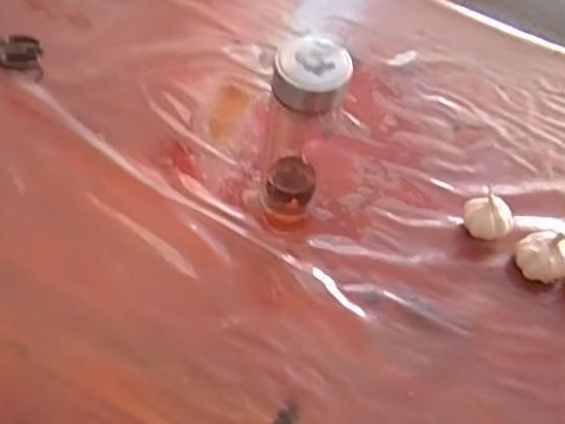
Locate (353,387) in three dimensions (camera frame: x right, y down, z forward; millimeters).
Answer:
(64, 158, 604)

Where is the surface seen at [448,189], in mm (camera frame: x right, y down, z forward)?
(181, -24, 737)

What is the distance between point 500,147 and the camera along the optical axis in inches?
30.91

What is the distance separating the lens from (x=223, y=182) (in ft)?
2.355

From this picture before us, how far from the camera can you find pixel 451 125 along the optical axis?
802 millimetres

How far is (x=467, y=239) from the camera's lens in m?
0.710

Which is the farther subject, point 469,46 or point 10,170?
point 469,46

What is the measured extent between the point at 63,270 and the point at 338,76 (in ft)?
1.042

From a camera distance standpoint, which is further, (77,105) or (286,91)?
(77,105)

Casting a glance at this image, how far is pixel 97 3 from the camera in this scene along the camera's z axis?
858mm

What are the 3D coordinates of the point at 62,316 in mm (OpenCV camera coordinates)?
(-202, 96, 606)

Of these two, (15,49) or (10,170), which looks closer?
(10,170)

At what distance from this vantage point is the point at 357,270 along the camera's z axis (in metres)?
0.684

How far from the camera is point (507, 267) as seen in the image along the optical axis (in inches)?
27.31

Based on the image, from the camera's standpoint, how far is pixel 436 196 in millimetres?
734

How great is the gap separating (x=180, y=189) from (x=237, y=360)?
198 mm

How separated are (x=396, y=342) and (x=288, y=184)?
0.192 m

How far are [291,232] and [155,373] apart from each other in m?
0.207

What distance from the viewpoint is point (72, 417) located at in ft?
1.832

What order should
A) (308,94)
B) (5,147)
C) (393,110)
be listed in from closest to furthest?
(308,94) → (5,147) → (393,110)

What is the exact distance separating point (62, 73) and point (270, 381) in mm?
445

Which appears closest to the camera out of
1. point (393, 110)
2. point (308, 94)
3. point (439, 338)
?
point (308, 94)

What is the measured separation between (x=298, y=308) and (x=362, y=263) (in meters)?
0.090
